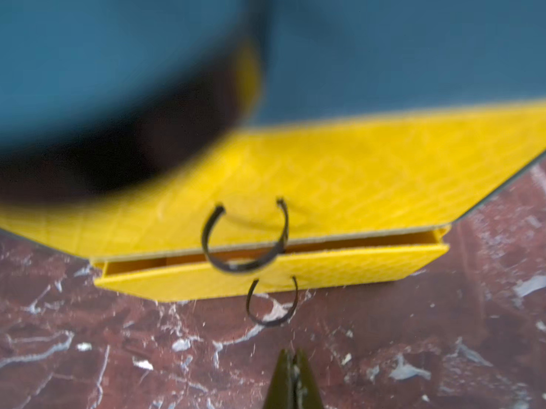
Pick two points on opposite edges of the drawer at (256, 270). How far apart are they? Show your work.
Actual size ~ 18.5 cm
Edges: (99, 286), (445, 251)
Size in the image = sqrt((445 - 99)**2 + (286 - 251)**2) = 348 px
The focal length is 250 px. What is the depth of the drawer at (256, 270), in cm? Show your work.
Distance = focal length * actual size / size in the image = 250 * 18.5 / 348 = 13.3 cm
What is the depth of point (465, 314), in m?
0.179
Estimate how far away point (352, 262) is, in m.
0.139
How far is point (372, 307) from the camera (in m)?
0.184
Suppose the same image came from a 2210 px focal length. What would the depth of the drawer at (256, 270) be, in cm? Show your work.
Distance = focal length * actual size / size in the image = 2210 * 18.5 / 348 = 117.5 cm
